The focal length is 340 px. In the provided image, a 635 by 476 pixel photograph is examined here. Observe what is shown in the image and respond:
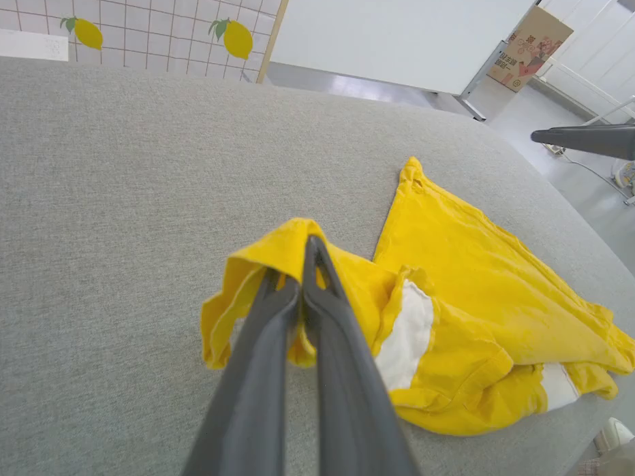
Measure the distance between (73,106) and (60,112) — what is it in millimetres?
13

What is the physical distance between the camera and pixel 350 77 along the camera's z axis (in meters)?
1.33

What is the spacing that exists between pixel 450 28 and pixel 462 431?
147.5cm

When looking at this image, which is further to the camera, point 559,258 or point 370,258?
point 559,258

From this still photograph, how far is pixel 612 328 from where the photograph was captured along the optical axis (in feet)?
1.17

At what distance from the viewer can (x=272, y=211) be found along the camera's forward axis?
10.58 inches

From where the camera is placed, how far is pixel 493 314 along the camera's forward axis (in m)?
0.29

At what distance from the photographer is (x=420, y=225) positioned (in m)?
0.33

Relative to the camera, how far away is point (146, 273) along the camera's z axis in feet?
0.65

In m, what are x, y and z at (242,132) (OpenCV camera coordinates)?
(-0.074, -0.104, 0.318)

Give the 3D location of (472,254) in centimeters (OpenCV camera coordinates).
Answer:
(15.0, 1.6, 33.7)

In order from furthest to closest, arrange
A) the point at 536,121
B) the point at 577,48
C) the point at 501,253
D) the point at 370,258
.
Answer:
the point at 577,48 → the point at 536,121 → the point at 501,253 → the point at 370,258

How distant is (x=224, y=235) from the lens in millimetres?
235

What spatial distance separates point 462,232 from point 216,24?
2.480ft

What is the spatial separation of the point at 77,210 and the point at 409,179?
1.015 ft

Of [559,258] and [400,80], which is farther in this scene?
[400,80]

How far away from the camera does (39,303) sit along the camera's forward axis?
16.4 centimetres
